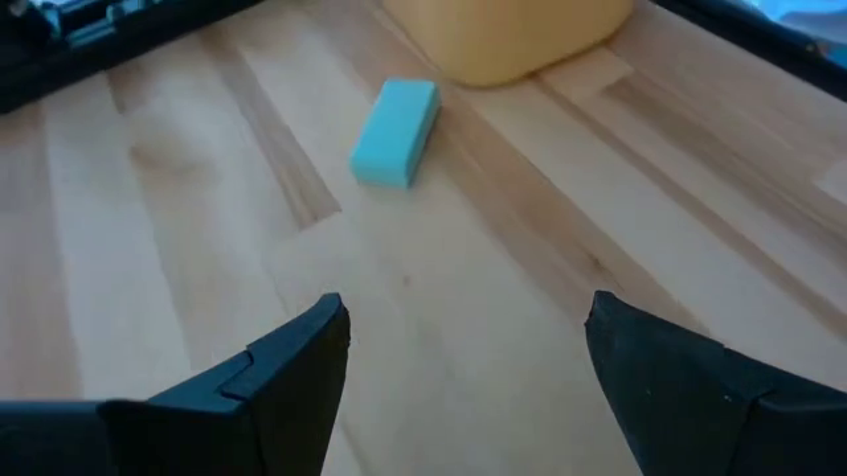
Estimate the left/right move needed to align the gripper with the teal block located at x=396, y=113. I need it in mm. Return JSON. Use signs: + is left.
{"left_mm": 26}
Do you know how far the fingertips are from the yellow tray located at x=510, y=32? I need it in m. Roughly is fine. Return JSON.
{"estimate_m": 0.16}
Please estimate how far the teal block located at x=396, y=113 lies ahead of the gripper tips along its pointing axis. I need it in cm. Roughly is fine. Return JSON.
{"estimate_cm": 13}
